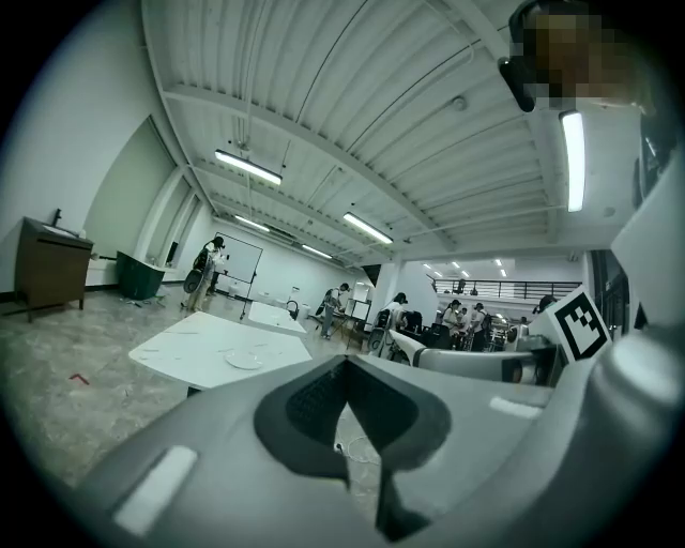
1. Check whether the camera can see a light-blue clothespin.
no
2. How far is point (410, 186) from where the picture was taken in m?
about 2.07 m
